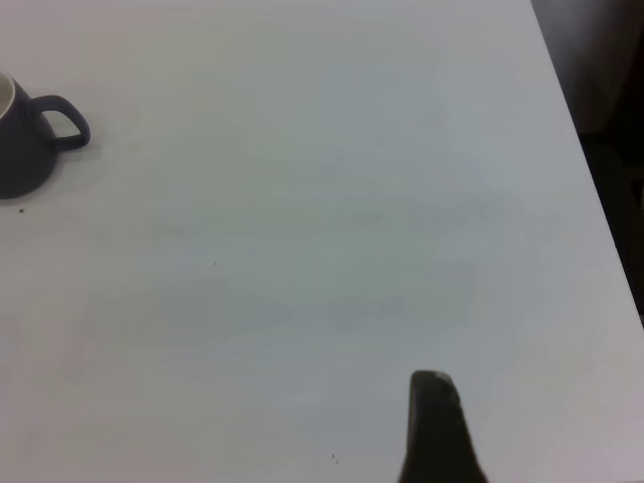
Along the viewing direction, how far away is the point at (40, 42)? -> It's 66.3 centimeters away.
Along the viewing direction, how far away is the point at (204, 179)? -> It's 57.1 centimeters away.
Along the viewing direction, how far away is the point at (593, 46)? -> It's 108.8 centimeters away.
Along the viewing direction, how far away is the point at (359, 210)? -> It's 55.1 centimeters away.
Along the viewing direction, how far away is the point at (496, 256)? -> It's 52.5 centimeters away.
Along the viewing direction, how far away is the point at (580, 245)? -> It's 52.9 centimeters away.
